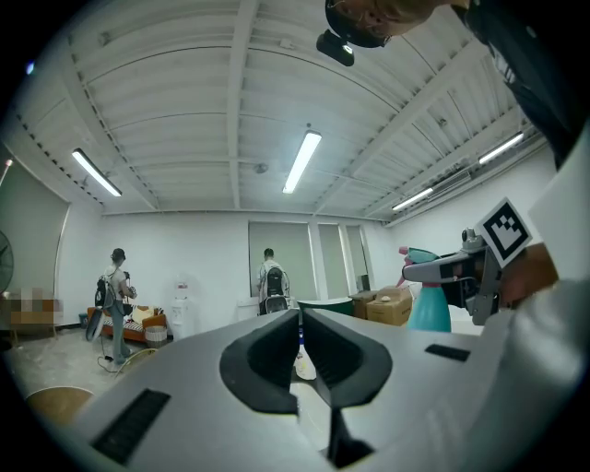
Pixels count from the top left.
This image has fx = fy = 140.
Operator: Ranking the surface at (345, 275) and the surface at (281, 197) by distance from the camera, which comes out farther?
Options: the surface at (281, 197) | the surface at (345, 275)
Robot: the surface at (345, 275)
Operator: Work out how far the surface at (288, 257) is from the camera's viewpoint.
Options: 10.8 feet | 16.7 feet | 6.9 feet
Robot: 10.8 feet
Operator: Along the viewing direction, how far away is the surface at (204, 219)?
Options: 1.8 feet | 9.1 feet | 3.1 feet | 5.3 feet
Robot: 9.1 feet
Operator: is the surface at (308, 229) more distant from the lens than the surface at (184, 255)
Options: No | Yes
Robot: Yes
